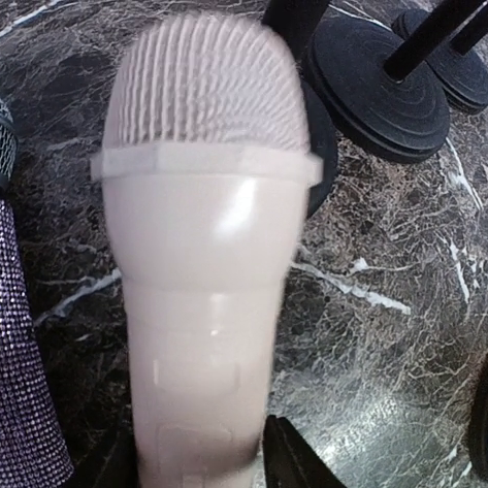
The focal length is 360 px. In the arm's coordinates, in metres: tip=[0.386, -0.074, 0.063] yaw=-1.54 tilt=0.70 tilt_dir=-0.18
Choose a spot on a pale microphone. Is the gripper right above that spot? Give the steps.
Pale microphone: at (206, 169)
Spot straight below the gripper: (201, 435)
Offset right in the image ≈ -0.006 m
Offset up in the image ≈ 0.058 m
Image right, in the arm's axes = (cos(yaw), sin(yaw)) = (cos(-1.54), sin(-1.54)) = (0.031, -1.000)
Image up, in the arm's axes = (-sin(yaw), cos(yaw)) = (1.000, 0.031)
Move = offset right · image right + offset up · image up = -0.006 · (0.031, -1.000) + 0.058 · (1.000, 0.031) = (0.058, 0.008) m
Goal = tip + move = (0.386, -0.074) + (0.058, 0.008) = (0.444, -0.066) m
Length of the move = √(0.058² + 0.008²) = 0.059 m
Lined up (within 0.02 m)? 0.059 ≥ 0.02, so no
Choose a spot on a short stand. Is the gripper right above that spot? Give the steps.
Short stand: at (383, 97)
Spot straight below the gripper: (201, 435)
Offset right in the image ≈ 0.119 m
Offset up in the image ≈ 0.159 m
Image right, in the arm's axes = (cos(yaw), sin(yaw)) = (cos(-1.54), sin(-1.54)) = (0.031, -1.000)
Image up, in the arm's axes = (-sin(yaw), cos(yaw)) = (1.000, 0.031)
Move = offset right · image right + offset up · image up = 0.119 · (0.031, -1.000) + 0.159 · (1.000, 0.031) = (0.163, -0.114) m
Goal = tip + move = (0.386, -0.074) + (0.163, -0.114) = (0.549, -0.188) m
Length of the move = √(0.163² + (-0.114)²) = 0.199 m
Lined up (within 0.02 m)? 0.199 ≥ 0.02, so no
